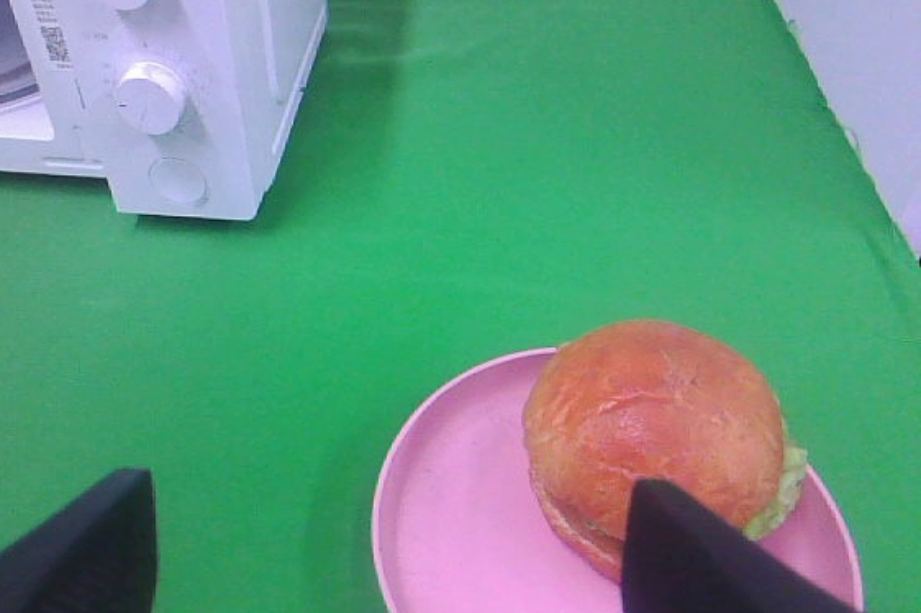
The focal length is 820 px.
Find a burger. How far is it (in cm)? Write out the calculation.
Pixel: (657, 430)
Edge pixels: (532, 478), (779, 403)
Apparent span = √((779 - 532)² + (478 - 403)²) = 258 px
Real span ≈ 10.6 cm
Distance from the camera = focal length · real span / apparent span = 820 · 10.6 / 258 = 33.7 cm
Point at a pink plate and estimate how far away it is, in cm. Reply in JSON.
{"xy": [462, 563], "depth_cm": 38.3}
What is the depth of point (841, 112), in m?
0.634
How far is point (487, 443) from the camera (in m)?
0.426
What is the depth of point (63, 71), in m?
0.468
